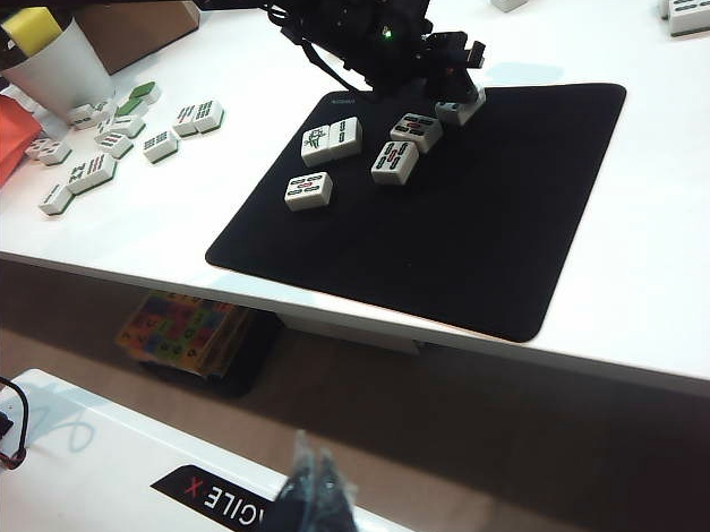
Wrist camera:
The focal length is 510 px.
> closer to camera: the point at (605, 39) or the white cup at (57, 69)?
The point at (605, 39) is closer to the camera.
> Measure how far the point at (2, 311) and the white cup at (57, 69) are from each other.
Close to 1.665 m.
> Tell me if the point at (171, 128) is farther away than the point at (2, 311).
No
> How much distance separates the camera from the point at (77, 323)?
The point at (77, 323) sits about 1.914 m away.
